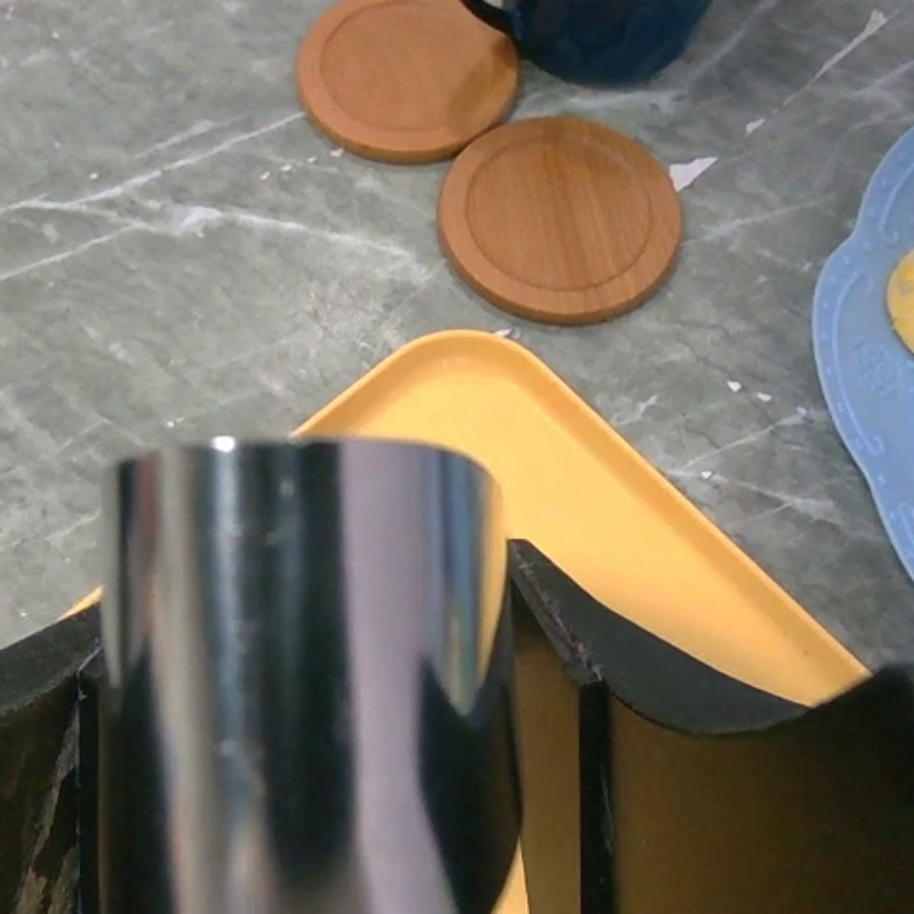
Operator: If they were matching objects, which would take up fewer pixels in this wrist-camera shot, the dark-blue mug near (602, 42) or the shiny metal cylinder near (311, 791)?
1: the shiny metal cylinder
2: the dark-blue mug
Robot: 2
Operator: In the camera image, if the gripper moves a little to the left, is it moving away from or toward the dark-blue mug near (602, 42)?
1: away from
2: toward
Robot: 1
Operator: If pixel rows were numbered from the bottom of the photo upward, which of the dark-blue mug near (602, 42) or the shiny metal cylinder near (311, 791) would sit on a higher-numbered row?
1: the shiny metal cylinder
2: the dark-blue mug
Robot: 2
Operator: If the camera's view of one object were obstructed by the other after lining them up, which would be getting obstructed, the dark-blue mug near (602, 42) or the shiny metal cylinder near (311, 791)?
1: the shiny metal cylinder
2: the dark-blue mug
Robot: 2
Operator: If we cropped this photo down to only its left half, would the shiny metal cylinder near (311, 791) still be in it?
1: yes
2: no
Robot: 1
